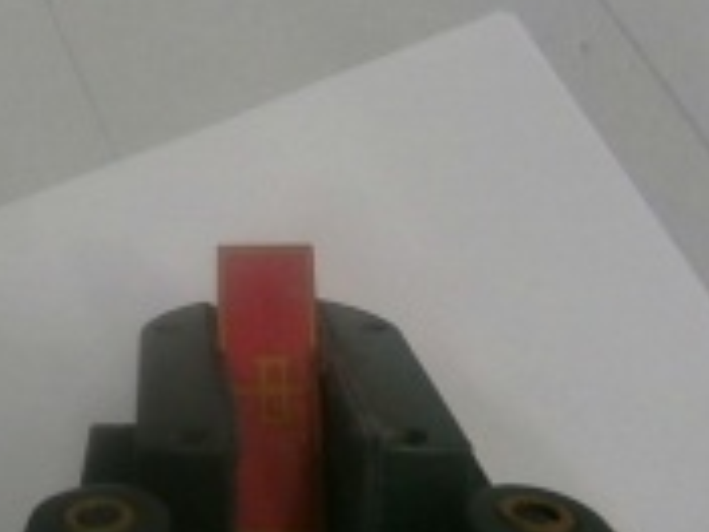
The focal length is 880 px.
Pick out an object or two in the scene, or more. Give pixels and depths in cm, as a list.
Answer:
- slim red rectangular block [267,340]: 9.6 cm

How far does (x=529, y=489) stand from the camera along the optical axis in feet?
0.255

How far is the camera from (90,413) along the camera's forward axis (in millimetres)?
127

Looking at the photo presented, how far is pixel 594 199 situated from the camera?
153 mm

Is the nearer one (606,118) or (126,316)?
(126,316)

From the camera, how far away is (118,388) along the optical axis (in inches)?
5.10

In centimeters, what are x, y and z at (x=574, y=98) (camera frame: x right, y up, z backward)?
(3.6, 2.8, -16.1)

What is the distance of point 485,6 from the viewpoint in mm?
168

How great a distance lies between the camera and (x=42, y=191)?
14.1 centimetres

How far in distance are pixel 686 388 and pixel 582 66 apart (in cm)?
5.9

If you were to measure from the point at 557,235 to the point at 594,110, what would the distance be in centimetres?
2.5

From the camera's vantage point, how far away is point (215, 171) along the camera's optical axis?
0.482ft

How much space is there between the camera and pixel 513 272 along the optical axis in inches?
5.75

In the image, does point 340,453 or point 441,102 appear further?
point 441,102

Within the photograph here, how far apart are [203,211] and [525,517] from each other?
3.34 inches

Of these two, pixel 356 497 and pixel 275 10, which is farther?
pixel 275 10

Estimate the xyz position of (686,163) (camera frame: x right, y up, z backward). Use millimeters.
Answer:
(53, 16, -159)

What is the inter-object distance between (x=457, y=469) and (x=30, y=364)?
0.257 feet
